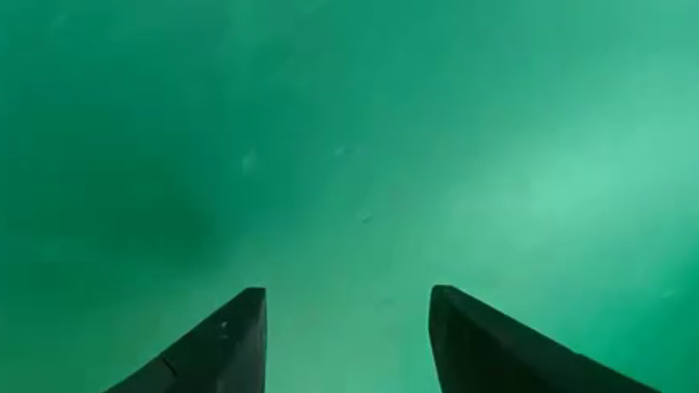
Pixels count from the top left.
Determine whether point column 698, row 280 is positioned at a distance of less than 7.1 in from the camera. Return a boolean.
False
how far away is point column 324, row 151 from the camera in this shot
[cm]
12 cm.
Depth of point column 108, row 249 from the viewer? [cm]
10 cm.
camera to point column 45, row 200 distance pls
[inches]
4 in.
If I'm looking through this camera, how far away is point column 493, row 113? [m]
0.14 m.
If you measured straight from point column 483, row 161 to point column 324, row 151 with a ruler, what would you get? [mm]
49 mm.
